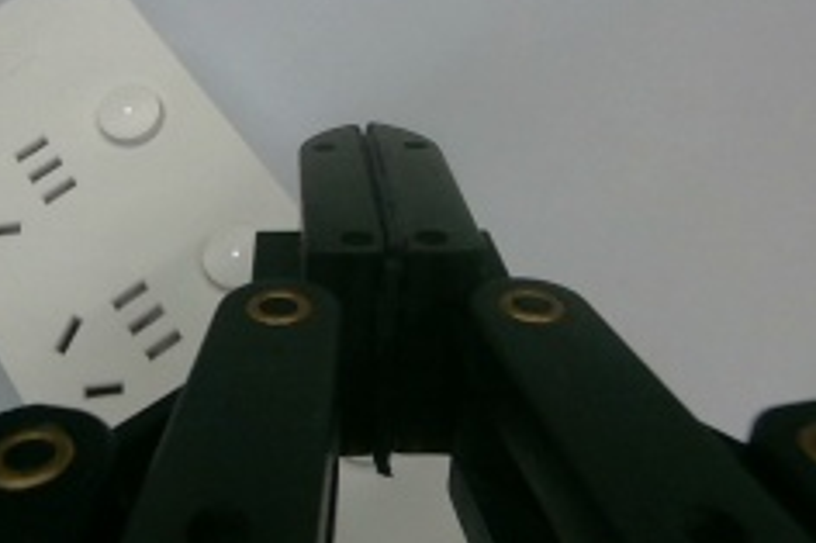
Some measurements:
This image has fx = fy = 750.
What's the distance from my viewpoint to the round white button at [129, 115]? Approx. 17.0 cm.
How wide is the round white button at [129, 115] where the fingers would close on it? Approx. 1.4 cm.
